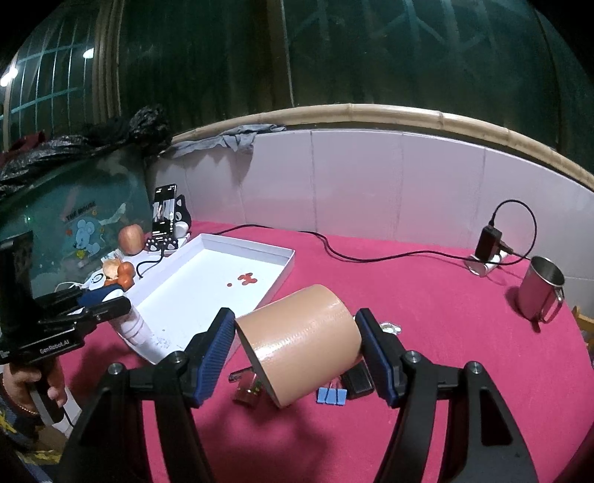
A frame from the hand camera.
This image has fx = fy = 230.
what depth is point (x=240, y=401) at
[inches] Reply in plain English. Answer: I'd estimate 8.8 inches.
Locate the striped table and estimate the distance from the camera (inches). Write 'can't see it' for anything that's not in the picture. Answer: can't see it
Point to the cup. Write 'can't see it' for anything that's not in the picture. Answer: (x=136, y=329)
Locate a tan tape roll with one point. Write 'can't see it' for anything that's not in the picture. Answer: (x=303, y=340)
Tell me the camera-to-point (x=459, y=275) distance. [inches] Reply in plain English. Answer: I'd say 14.4 inches.
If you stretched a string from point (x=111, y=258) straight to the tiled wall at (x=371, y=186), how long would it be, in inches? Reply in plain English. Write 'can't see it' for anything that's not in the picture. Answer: Around 26.4 inches, point to point.
